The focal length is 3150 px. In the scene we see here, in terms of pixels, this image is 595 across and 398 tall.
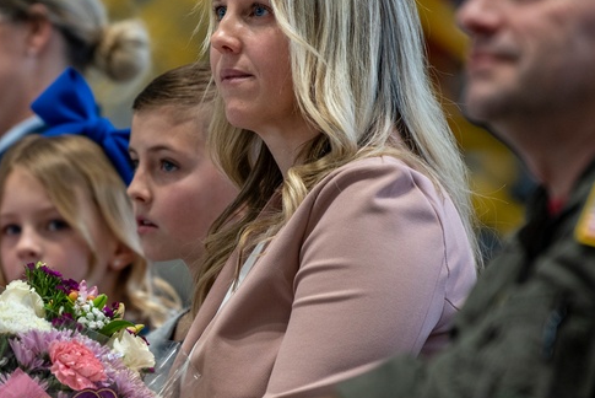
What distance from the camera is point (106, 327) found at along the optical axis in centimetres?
459

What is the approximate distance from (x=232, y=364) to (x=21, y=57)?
7.64ft

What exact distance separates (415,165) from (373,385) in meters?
1.28

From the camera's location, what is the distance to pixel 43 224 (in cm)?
599

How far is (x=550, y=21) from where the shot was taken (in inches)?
133

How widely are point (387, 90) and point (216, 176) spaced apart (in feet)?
2.44

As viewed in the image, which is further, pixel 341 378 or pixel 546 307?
pixel 341 378

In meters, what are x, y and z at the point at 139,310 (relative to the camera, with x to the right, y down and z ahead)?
(-0.31, 0.22, 6.14)

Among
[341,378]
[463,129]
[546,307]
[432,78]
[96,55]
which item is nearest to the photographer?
[546,307]

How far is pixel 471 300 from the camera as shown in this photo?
355 cm

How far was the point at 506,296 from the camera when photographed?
3.37m

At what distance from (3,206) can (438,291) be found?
5.94 feet

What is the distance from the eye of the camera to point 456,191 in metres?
4.81

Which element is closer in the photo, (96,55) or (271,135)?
(271,135)

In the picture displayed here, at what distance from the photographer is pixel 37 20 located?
266 inches

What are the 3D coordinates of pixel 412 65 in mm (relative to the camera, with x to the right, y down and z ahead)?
(183, -211, 5000)

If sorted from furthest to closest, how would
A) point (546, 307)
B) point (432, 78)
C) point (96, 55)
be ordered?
1. point (96, 55)
2. point (432, 78)
3. point (546, 307)

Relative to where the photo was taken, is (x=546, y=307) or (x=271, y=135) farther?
(x=271, y=135)

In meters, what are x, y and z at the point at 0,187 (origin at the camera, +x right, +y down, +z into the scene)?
(-0.57, -0.02, 6.07)

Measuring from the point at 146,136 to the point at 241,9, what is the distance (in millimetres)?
720

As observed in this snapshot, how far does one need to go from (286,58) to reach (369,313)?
0.66m

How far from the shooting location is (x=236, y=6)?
16.1 ft

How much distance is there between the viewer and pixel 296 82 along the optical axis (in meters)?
4.71
